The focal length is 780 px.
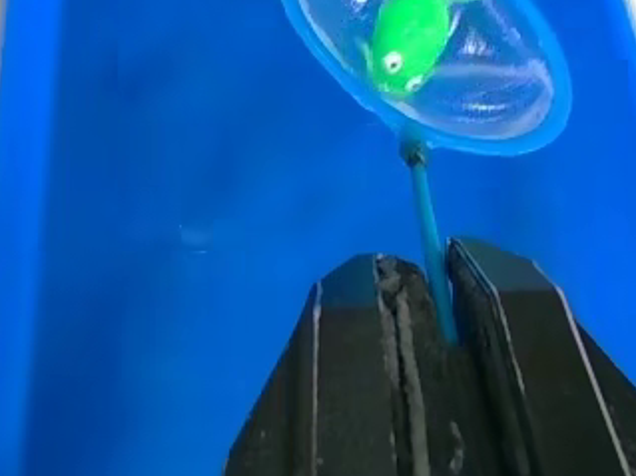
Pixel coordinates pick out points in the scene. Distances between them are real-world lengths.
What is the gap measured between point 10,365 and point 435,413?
0.239ft

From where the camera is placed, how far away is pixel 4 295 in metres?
0.118

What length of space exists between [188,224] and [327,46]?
0.064 meters

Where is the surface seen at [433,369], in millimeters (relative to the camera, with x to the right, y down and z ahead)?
(10, 11, 68)

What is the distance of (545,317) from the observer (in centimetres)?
6.9

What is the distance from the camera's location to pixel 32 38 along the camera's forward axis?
0.466 feet

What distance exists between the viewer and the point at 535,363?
6.5cm

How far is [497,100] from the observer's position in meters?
0.175

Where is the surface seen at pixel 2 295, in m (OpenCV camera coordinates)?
(-0.046, 0.008, 0.118)

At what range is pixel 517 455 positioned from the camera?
0.061 meters

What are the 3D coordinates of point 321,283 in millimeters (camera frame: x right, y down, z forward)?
(0, 4, 78)

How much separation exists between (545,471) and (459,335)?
20 mm

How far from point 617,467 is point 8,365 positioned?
86 millimetres

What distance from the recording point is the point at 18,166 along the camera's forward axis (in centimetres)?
12.9

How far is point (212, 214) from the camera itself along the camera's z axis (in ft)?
0.681

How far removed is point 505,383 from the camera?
0.213 feet
